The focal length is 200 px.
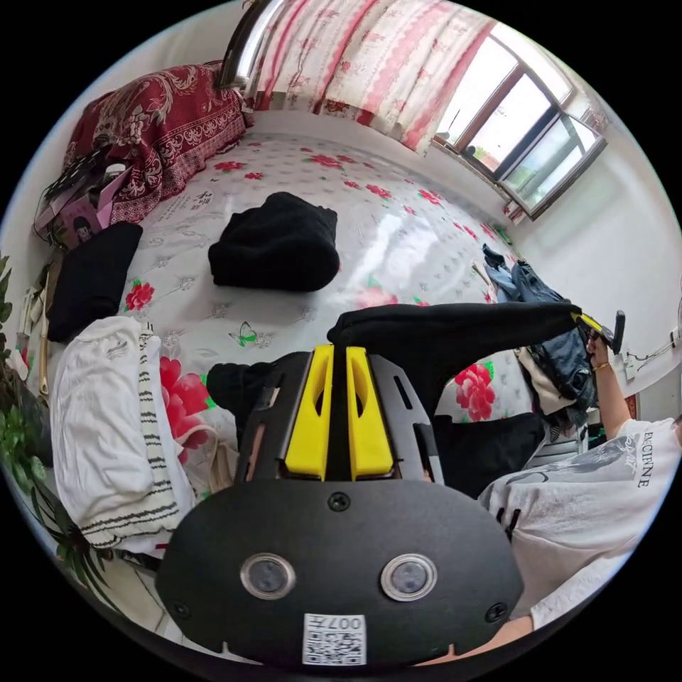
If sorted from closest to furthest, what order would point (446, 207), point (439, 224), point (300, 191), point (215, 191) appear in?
point (215, 191)
point (300, 191)
point (439, 224)
point (446, 207)

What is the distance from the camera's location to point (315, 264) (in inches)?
14.11

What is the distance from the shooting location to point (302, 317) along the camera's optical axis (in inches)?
16.04

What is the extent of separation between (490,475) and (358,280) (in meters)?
0.63

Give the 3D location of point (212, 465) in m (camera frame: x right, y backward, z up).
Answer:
(-0.212, -0.247, -0.192)

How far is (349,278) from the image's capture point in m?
0.50

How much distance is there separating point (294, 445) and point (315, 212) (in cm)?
48.6

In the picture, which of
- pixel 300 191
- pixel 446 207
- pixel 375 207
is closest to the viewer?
pixel 300 191

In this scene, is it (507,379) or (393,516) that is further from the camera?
(507,379)

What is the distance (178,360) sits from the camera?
0.944 feet

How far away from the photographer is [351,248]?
54.8cm

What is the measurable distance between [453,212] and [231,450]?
67.88 inches

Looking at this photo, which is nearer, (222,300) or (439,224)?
(222,300)

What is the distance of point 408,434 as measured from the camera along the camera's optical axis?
70mm

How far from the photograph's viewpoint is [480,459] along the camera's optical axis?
38.9cm

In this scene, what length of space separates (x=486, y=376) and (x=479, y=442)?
0.717 feet

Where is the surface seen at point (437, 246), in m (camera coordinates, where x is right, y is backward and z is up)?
(0.409, -0.752, 0.440)

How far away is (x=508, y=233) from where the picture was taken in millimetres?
1581

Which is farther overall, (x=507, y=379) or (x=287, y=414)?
(x=507, y=379)

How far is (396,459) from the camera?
0.06 meters

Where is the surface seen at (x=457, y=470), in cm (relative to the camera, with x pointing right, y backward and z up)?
(26.3, -36.1, -28.3)

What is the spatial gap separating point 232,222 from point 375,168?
110.4cm

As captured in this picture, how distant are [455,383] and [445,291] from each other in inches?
13.01
